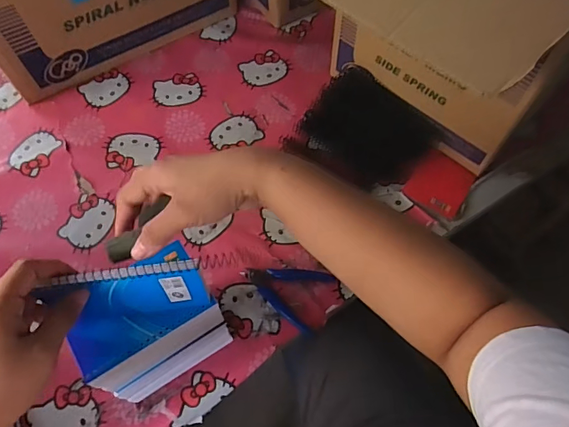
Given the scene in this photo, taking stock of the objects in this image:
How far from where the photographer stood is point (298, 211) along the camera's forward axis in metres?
0.358

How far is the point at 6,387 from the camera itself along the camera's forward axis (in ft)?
0.977

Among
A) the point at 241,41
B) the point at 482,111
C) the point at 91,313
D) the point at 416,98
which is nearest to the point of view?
the point at 91,313

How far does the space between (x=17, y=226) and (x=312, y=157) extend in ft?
1.458

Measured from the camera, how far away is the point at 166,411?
515 millimetres

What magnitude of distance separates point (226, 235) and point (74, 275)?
287 millimetres

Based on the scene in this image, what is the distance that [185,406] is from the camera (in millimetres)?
522

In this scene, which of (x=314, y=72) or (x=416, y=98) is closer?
(x=416, y=98)

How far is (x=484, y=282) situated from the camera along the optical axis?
32.0 centimetres

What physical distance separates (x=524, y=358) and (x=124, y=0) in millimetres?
710

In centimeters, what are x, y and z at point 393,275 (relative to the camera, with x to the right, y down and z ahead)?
(8.6, 4.9, 34.8)

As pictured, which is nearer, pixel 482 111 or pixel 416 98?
pixel 482 111

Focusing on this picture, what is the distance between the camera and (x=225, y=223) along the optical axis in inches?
24.70

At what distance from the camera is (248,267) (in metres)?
0.606

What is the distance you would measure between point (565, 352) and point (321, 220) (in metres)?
0.183

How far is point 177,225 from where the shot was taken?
0.345 m

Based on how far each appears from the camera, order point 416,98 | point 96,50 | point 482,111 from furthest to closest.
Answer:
1. point 96,50
2. point 416,98
3. point 482,111

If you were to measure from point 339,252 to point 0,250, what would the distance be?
511mm

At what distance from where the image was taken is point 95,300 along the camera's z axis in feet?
1.332

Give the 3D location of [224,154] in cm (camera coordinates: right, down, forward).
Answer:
(-4.7, -4.6, 34.9)

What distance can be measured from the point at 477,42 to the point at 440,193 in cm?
26.3

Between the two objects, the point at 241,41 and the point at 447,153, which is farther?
the point at 241,41

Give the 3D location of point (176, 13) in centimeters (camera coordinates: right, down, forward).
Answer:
(-18.4, -34.2, 75.1)
